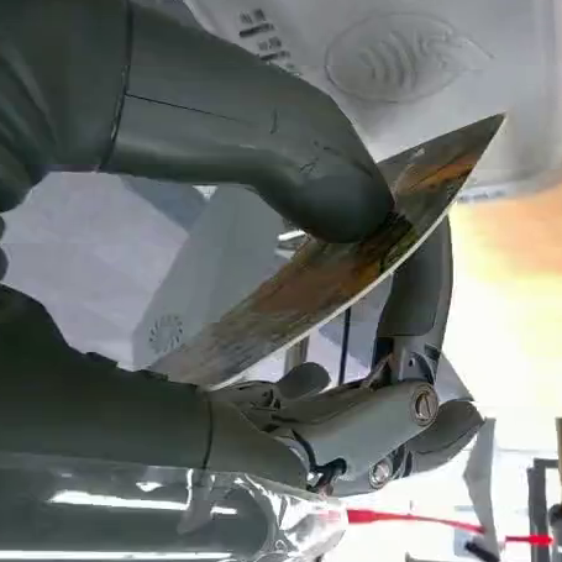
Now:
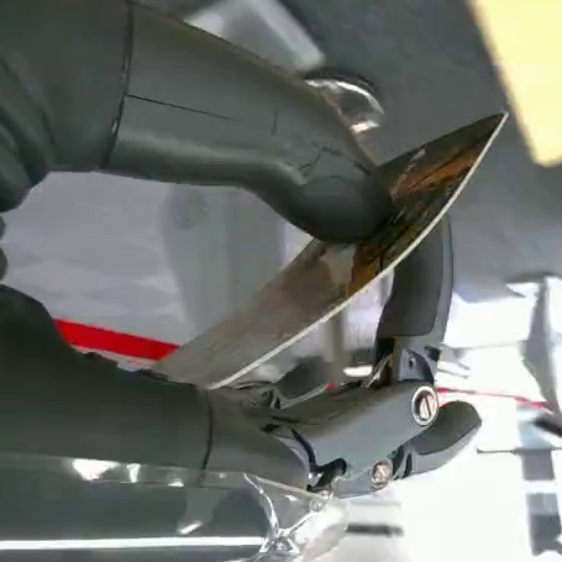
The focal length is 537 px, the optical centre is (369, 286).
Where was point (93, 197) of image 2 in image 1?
[66, 265]
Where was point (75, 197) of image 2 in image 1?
[48, 262]
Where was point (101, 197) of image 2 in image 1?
[74, 266]
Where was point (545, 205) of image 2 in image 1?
hidden
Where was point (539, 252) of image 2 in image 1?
hidden
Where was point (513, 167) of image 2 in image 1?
hidden
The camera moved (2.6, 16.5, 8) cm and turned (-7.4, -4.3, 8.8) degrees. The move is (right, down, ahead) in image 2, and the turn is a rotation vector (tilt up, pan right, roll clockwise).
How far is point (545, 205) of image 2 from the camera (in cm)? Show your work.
Match in image 1: hidden, so can't triangulate
Depth by eye ≈ 243.0 cm
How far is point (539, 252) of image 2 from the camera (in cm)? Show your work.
Match in image 1: hidden, so can't triangulate
Depth by eye ≈ 301.5 cm
